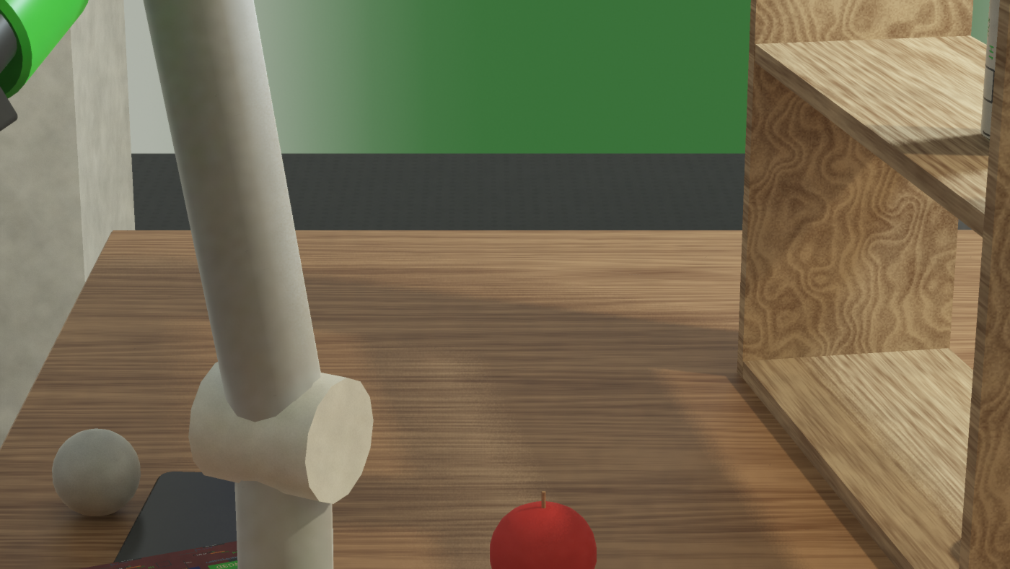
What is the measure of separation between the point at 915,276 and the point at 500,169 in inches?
161.78

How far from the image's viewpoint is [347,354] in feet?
5.855

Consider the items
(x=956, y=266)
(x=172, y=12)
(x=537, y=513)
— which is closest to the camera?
(x=172, y=12)

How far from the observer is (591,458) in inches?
62.52

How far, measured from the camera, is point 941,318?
175.4 cm

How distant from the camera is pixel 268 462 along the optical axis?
1200 millimetres

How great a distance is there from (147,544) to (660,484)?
0.348 m

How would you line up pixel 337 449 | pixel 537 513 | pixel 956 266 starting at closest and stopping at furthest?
pixel 337 449, pixel 537 513, pixel 956 266

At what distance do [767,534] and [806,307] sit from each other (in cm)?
30.3

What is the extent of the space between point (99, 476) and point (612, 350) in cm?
48.2

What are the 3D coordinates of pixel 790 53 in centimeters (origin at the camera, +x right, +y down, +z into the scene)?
(20.2, -16.3, 162.7)

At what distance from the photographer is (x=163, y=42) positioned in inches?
43.08

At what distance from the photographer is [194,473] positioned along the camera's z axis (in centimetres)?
154.0

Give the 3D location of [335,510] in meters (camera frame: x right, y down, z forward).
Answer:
(-0.111, 0.148, 1.502)

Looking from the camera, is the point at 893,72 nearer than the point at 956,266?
Yes

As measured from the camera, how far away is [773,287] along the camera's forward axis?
1.719 meters

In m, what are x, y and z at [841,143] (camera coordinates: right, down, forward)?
(0.248, -0.104, 1.693)

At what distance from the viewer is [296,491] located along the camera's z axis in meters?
1.206

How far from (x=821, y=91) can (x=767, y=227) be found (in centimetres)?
20.3

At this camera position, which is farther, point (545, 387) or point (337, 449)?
point (545, 387)

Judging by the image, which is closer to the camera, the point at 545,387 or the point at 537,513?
the point at 537,513

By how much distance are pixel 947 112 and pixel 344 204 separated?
4.108m

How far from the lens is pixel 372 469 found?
5.143 feet
